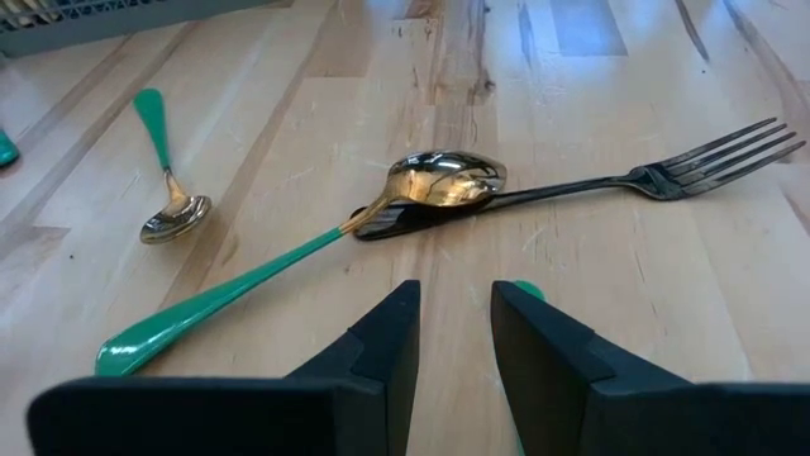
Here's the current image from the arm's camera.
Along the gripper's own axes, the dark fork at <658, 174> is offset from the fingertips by 11.3 cm to the right, 1.4 cm up and 10.2 cm forward.
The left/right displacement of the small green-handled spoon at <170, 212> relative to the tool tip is 13.4 cm to the left.
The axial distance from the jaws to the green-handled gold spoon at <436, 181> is 9.3 cm.
